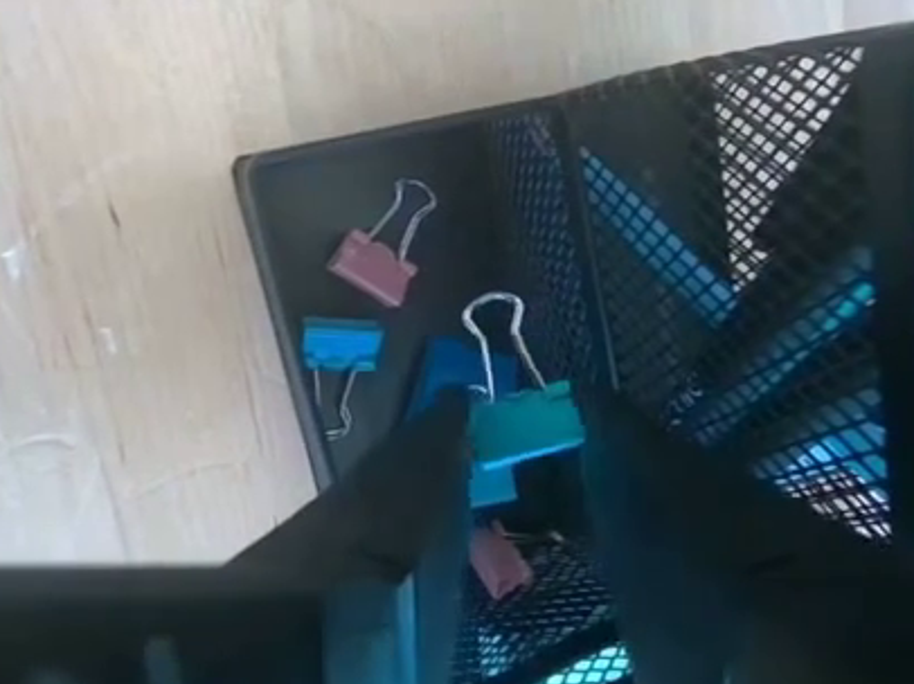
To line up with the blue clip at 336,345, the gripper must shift left.
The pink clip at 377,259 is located 5.2 centimeters from the end effector's fingertips.
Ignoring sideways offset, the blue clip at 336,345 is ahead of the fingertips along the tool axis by 3.5 centimeters.
